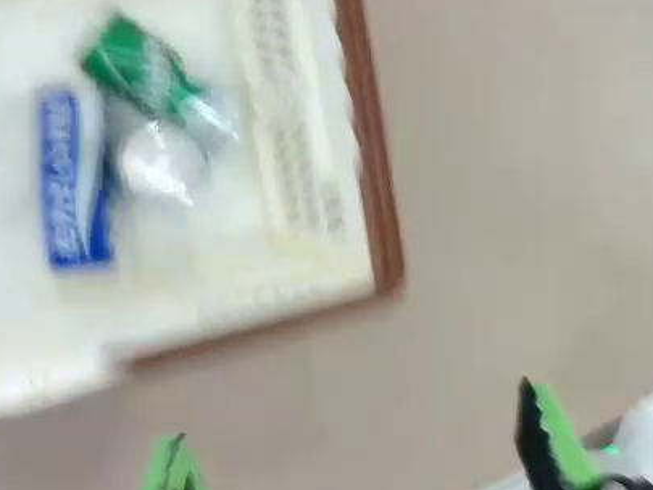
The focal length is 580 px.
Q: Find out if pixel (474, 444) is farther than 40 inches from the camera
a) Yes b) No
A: b
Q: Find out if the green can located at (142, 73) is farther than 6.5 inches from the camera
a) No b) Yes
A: b
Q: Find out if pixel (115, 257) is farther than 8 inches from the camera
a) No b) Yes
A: b
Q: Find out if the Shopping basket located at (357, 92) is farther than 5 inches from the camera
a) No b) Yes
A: b
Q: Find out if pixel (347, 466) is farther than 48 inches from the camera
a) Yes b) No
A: b
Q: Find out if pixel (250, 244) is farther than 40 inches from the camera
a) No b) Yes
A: a
